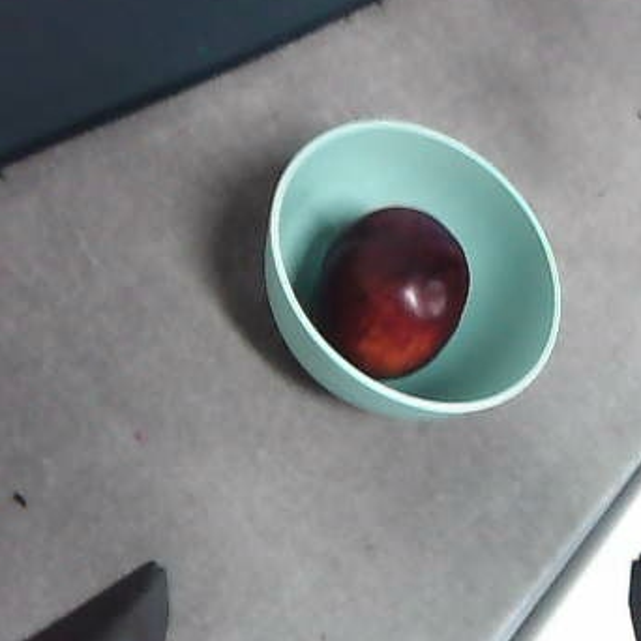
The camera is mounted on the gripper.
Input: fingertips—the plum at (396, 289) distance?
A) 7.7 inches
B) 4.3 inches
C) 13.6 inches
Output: A
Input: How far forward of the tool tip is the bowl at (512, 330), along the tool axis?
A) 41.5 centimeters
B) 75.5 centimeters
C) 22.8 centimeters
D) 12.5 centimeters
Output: C
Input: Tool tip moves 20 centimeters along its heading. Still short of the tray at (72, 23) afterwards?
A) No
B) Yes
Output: B
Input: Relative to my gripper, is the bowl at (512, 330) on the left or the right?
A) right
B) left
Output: A
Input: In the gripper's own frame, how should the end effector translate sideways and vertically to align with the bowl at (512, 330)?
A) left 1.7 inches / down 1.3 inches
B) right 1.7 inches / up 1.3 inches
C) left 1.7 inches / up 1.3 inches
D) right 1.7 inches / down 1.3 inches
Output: D
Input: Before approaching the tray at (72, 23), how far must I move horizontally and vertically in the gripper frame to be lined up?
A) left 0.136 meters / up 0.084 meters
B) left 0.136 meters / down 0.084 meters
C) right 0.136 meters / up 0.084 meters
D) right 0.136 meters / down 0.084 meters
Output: A
